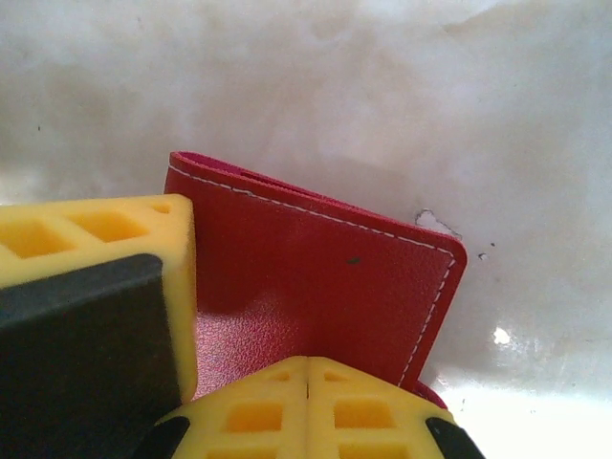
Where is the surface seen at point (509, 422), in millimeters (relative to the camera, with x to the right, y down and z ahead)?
(55, 51, 102)

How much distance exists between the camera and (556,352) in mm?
94

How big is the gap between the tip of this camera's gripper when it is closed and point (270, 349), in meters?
0.01

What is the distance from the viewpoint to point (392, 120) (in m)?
0.09

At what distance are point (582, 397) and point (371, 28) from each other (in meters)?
0.11

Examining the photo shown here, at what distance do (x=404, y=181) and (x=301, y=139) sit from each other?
2.8 centimetres

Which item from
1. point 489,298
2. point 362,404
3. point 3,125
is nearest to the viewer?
point 362,404

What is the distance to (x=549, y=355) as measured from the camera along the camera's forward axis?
3.73 inches

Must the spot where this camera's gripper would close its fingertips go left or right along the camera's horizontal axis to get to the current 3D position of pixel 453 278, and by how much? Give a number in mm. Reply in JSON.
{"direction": "right", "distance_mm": 33}

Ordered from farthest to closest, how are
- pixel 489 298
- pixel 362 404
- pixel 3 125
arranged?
1. pixel 3 125
2. pixel 489 298
3. pixel 362 404

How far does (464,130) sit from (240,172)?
56 millimetres

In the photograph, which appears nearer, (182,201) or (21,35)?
(182,201)

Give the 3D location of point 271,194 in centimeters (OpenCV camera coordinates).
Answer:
(-0.8, -0.9, 8.5)

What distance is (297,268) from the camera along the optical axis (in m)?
0.09

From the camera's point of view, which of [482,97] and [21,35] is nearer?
[482,97]

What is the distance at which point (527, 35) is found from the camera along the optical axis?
0.261 feet

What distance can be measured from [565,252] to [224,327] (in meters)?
0.09

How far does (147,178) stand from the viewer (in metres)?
0.11

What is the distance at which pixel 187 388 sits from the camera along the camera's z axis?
0.216 feet

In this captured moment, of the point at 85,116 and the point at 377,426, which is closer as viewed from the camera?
the point at 377,426

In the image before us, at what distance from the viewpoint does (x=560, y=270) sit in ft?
0.29

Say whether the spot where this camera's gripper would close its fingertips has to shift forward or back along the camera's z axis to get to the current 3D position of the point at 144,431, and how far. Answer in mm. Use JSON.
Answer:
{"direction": "back", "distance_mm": 34}

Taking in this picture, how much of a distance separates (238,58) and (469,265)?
0.08 metres

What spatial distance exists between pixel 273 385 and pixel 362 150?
0.06m

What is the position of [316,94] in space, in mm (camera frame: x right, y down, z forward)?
(2, -35, 93)

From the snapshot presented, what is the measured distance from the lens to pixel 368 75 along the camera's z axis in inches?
3.51

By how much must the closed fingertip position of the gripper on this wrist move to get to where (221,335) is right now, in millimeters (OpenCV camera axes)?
(-23, -9, 4)
